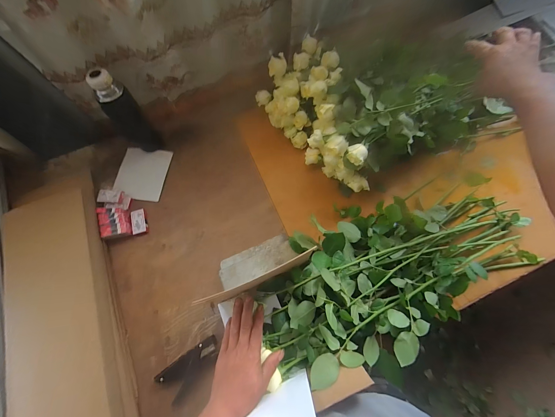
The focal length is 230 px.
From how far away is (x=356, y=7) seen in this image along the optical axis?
29.73 inches

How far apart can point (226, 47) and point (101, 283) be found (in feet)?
2.392

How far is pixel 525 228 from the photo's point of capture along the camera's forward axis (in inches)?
23.48

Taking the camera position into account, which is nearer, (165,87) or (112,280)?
(112,280)

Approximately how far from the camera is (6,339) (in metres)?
0.531

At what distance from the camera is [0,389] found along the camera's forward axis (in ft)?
1.628

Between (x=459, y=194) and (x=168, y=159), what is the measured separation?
0.860 m

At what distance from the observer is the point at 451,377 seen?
1.150 m

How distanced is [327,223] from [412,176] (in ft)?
1.092

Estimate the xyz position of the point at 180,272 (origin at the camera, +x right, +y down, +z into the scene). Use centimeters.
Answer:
(-26.4, 17.4, 63.7)

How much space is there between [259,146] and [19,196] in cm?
74.5

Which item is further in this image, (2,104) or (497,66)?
(2,104)

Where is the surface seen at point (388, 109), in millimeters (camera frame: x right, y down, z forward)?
(251, -222, 529)

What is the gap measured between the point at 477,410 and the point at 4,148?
82.90 inches

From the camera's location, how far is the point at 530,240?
1.936ft

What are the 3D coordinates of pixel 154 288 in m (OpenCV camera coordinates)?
(-0.326, 0.212, 0.624)

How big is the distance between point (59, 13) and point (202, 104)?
359mm

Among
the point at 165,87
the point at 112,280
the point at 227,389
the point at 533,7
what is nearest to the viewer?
the point at 227,389

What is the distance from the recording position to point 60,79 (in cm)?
60.4

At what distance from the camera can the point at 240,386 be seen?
374mm

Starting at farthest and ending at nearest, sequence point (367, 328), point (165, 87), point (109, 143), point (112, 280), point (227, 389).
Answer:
1. point (109, 143)
2. point (165, 87)
3. point (112, 280)
4. point (367, 328)
5. point (227, 389)

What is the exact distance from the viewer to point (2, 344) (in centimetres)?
53.4

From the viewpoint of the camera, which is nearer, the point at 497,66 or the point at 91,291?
the point at 497,66
